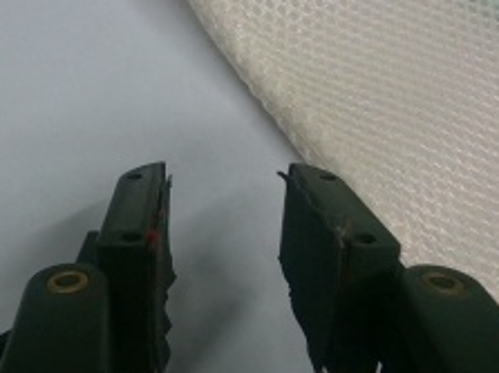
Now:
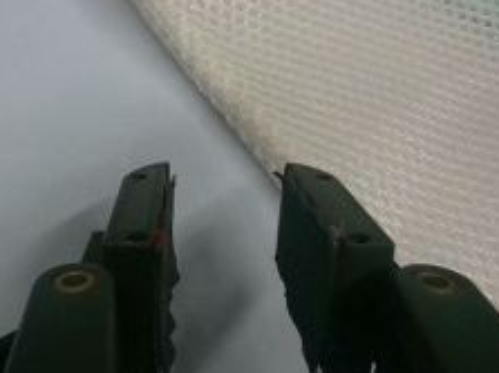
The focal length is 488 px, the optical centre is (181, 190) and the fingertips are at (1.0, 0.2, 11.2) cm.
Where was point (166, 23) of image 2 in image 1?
[223, 28]
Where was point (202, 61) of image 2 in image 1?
[256, 66]
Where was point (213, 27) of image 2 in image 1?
[268, 34]
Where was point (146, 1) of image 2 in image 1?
[205, 6]
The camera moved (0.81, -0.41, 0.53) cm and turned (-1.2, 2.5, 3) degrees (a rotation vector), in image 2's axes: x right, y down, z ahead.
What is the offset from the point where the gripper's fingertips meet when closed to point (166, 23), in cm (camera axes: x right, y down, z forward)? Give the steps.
In image 1: (223, 28)
Lens distortion: small
Without the rotation = (223, 28) rotated by (1.2, -2.5, -3) degrees = (193, 16)
Parallax in x = 193 - 166 = 27 px
Pixels from centre = 193 - 181 = 12 px
Depth = (focal length × move right - pixels from centre × move ahead) / parallax = (488 × 0.81 - 12 × 0.53) / 27 = (395.28 - 6.36) / 27 = 388.92 / 27 = 14.4 cm
Right of the camera = (x - centre x) × depth / focal length = (166 - 181) × 14.4 / 488 = -0.4 cm
Down from the camera = (y - centre y) × depth / focal length = (23 - 190) × 14.4 / 488 = -4.9 cm
Offset = (right, down, depth) - fingertips = (-0.4, -4.9, 14.4) - (1.0, 0.2, 11.2) = (-1.4, -5.1, 3.2) cm
Would closing now pinch that exact spot? no
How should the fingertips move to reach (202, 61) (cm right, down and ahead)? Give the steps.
In image 1: (256, 66)
Lens distortion: small
Without the rotation = (256, 66) rotated by (1.2, -2.5, -3) degrees = (228, 53)
Parallax in x = 228 - 202 = 26 px
Pixels from centre = 228 - 181 = 47 px
Depth = (focal length × move right - pixels from centre × move ahead) / parallax = (488 × 0.81 - 47 × 0.53) / 26 = (395.28 - 24.91) / 26 = 370.37 / 26 = 14.2 cm
Right of the camera = (x - centre x) × depth / focal length = (202 - 181) × 14.2 / 488 = 0.6 cm
Down from the camera = (y - centre y) × depth / focal length = (61 - 190) × 14.2 / 488 = -3.8 cm
Offset = (right, down, depth) - fingertips = (0.6, -3.8, 14.2) - (1.0, 0.2, 11.2) = (-0.4, -4.0, 3.0) cm
Would closing now pinch that exact spot? no
